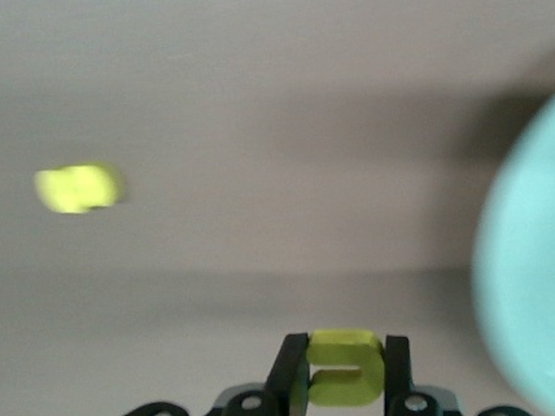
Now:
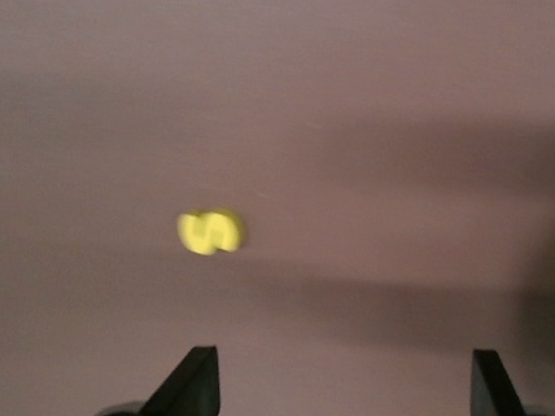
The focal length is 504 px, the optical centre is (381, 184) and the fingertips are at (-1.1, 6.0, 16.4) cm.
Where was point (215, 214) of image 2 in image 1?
[87, 167]
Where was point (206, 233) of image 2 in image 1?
[73, 189]
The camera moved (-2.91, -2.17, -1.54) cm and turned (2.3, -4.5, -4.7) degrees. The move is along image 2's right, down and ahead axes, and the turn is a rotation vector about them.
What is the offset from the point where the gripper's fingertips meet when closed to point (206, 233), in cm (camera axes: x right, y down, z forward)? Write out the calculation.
Same point in image 1: (73, 189)
Lens distortion: small
With the camera's turn undone = (73, 189) rotated by (-2.3, 4.5, 4.7) degrees = (125, 186)
Parallax in x = 125 − 206 = -81 px
Pixels from centre = 125 − 381 = -256 px
Depth = (focal length × move right − pixels from centre × move ahead) / parallax = (504 × (-2.91) − (-256) × (-1.54)) / (-81) = (-1466.64 − 394.24) / (-81) = -1860.88 / (-81) = 23.0 cm
Right of the camera = (x − centre x) × depth / focal length = (206 − 381) × 23.0 / 504 = -8.0 cm
Down from the camera = (y − centre y) × depth / focal length = (233 − 184) × 23.0 / 504 = 2.2 cm
Offset = (right, down, depth) − fingertips = (-8.0, 2.2, 23.0) − (-1.1, 6.0, 16.4) = (-6.9, -3.8, 6.6) cm
Between the fingers? no
